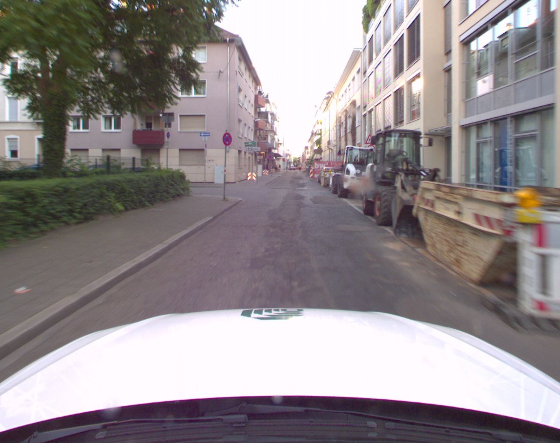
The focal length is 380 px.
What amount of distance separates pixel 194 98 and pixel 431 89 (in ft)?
60.5

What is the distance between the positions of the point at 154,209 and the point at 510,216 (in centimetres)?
975

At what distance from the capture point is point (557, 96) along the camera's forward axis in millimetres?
9499

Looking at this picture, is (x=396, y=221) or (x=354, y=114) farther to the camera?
(x=354, y=114)

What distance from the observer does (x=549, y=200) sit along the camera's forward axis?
13.9ft

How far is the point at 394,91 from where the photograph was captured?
2524cm

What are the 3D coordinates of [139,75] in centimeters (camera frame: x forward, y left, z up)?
(1511, 592, 604)

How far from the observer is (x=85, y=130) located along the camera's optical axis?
30.5 m

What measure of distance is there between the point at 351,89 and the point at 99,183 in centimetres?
4013

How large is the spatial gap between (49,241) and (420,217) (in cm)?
689

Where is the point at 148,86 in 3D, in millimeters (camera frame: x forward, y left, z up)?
(13496, 4939, 4975)

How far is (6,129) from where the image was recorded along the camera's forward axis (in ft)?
100

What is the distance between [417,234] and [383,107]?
890 inches

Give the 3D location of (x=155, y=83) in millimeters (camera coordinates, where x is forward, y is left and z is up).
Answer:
(13551, 4673, 5098)

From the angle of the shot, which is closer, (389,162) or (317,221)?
(317,221)

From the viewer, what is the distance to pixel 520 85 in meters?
11.3

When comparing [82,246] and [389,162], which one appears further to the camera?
[389,162]

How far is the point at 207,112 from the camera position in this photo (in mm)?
29814

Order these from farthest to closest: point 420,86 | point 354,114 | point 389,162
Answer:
point 354,114
point 420,86
point 389,162

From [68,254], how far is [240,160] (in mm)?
29197

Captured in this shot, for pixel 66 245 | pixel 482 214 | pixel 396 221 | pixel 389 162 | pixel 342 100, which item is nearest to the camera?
pixel 482 214

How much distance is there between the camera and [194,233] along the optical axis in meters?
8.65

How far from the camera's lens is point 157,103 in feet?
48.7
